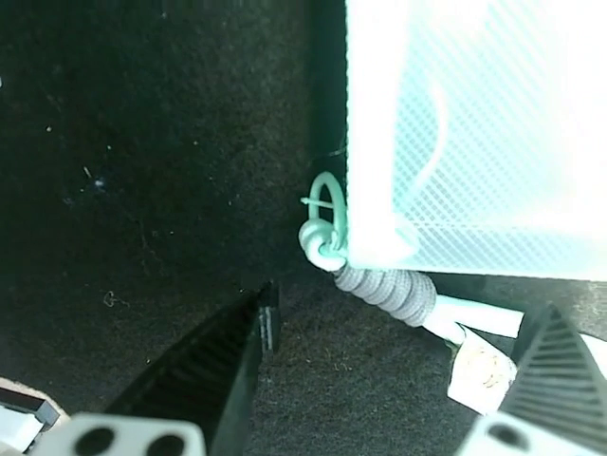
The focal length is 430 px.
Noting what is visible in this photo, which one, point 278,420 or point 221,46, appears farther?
point 278,420

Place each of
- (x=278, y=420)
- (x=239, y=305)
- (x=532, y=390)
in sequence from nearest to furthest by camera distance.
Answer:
(x=532, y=390), (x=239, y=305), (x=278, y=420)

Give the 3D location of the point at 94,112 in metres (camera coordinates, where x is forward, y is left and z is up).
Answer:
(0.127, 0.066, 0.034)

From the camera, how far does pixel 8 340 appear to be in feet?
0.622

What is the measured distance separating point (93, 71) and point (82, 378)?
14.3 cm

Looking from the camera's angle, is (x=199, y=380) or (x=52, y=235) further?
(x=52, y=235)

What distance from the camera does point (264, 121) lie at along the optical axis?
0.122 m

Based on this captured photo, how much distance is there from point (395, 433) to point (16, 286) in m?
0.169

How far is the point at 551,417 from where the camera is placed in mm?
80

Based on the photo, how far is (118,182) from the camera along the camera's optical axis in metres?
0.139

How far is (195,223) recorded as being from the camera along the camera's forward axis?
0.144m

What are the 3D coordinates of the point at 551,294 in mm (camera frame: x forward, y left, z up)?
(138, -76, -21)

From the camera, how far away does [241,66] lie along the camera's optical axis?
0.378ft

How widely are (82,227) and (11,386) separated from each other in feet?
0.375

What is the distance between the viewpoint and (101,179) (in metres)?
0.139

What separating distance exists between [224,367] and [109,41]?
9.1 cm

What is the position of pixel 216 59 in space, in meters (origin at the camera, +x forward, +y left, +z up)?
(0.115, 0.026, 0.045)

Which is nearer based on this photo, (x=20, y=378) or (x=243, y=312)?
(x=243, y=312)

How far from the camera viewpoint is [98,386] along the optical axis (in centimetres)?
19.8

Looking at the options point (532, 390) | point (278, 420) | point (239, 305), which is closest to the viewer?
point (532, 390)

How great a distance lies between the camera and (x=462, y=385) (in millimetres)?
159

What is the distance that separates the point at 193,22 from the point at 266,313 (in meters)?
0.080

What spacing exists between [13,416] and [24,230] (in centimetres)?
11.2
